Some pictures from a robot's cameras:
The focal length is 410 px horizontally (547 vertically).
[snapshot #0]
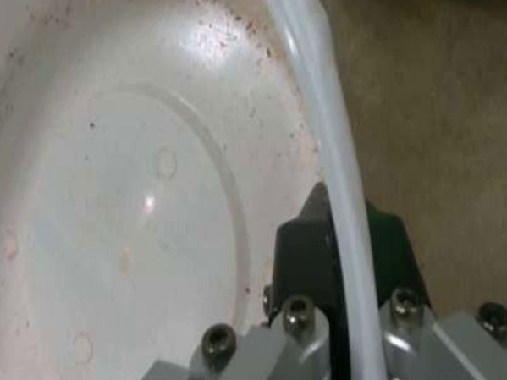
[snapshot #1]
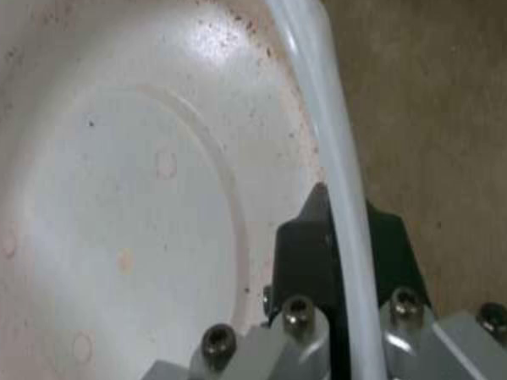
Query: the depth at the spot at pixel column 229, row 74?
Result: 0.167 metres.
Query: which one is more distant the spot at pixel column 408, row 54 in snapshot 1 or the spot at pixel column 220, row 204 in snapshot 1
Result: The spot at pixel column 408, row 54 in snapshot 1.
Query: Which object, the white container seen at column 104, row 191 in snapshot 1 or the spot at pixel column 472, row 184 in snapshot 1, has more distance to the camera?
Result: The spot at pixel column 472, row 184 in snapshot 1.
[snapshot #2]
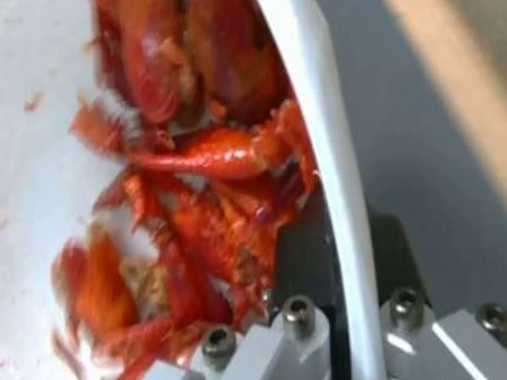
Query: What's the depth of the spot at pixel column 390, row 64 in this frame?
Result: 0.234 metres.
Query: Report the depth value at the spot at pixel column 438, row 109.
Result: 0.212 metres.
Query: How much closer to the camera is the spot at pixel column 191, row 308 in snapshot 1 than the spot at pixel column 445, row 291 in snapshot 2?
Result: 0.037 metres.
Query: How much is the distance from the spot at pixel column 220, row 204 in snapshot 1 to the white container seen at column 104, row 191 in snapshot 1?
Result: 0.054 metres.
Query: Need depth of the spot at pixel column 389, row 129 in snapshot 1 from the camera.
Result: 0.693 metres.
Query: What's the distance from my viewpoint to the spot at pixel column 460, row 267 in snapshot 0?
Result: 0.648 metres.
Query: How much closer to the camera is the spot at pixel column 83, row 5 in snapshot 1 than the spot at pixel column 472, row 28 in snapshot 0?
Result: 0.448 metres.
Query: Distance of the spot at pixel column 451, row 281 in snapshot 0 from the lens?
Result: 0.654 metres.
